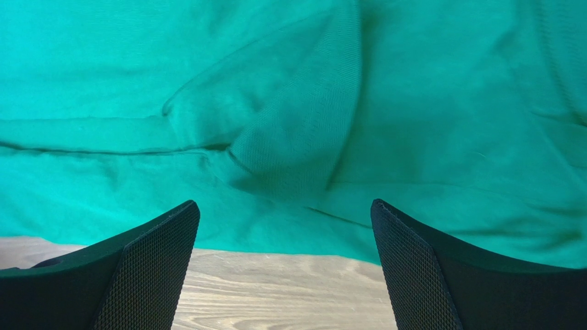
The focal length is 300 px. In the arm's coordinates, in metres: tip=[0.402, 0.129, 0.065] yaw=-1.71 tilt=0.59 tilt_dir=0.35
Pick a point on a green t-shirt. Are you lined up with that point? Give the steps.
Green t-shirt: pixel (290, 103)
Spot straight below the gripper: (308, 175)
Error right in the picture ≈ -0.011 m
Error up in the picture ≈ 0.045 m
Picture right, in the arm's axes = (cos(yaw), sin(yaw)) = (cos(-1.71), sin(-1.71)) = (-0.139, -0.990)
Picture up, in the arm's axes = (-sin(yaw), cos(yaw)) = (0.990, -0.139)
Move = error right × picture right + error up × picture up = -0.011 × (-0.139, -0.990) + 0.045 × (0.990, -0.139) = (0.046, 0.005) m
Target = tip + move = (0.402, 0.129) + (0.046, 0.005) = (0.448, 0.134) m
Length of the move = √(0.046² + 0.005²) = 0.046 m
Lined up (within 0.02 m)? 0.046 ≥ 0.02, so no
